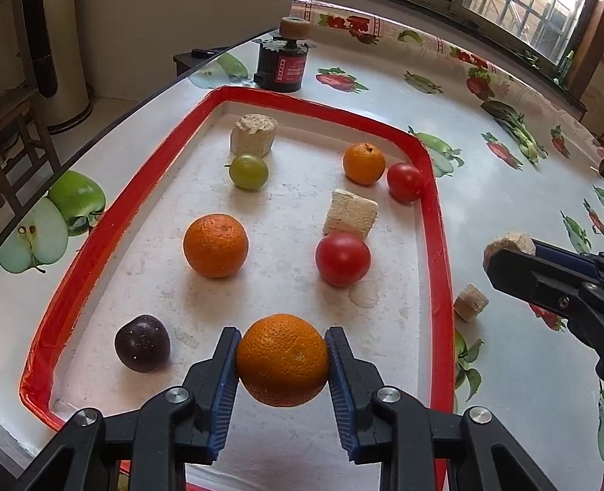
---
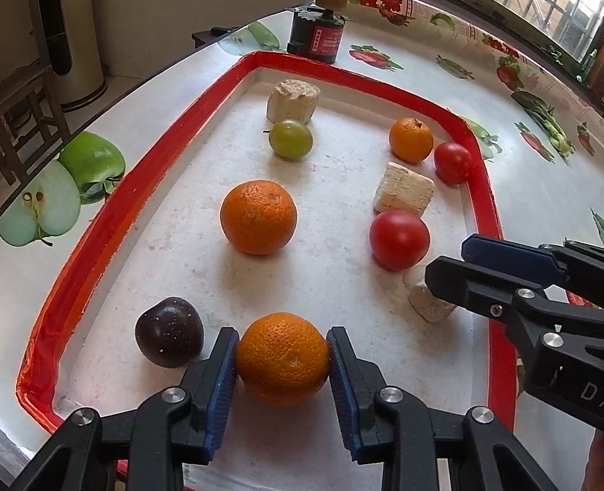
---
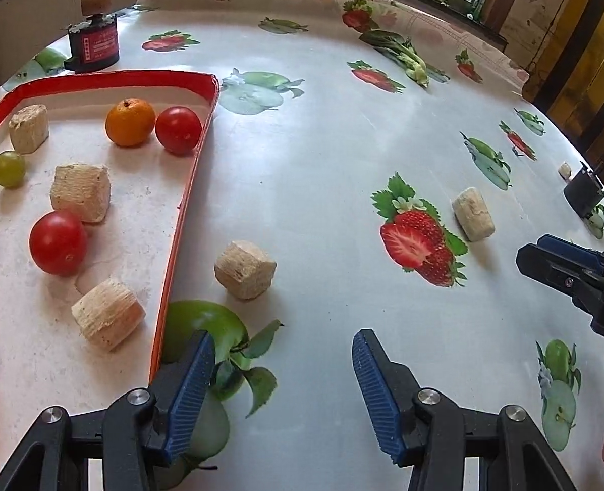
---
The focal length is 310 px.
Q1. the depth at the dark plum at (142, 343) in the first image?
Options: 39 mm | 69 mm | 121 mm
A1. 121 mm

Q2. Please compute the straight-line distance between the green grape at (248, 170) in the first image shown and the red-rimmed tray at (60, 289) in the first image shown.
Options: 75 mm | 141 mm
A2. 141 mm

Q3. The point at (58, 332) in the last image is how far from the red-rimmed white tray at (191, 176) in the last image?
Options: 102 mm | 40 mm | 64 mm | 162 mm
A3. 102 mm

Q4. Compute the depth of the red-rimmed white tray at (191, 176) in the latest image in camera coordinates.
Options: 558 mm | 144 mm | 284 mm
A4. 144 mm

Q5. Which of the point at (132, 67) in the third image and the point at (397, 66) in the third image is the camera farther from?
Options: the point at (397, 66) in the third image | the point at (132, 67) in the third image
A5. the point at (397, 66) in the third image

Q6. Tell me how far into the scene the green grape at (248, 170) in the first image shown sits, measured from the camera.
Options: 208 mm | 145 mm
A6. 208 mm

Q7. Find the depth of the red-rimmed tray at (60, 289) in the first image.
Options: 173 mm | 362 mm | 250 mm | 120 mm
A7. 120 mm

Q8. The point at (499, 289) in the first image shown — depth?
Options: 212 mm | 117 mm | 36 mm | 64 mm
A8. 117 mm

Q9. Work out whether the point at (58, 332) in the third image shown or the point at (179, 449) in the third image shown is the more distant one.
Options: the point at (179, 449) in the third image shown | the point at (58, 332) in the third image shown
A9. the point at (58, 332) in the third image shown

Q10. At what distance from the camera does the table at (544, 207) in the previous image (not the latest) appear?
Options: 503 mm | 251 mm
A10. 251 mm

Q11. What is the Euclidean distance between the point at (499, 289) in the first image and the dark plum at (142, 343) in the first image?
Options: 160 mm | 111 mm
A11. 160 mm

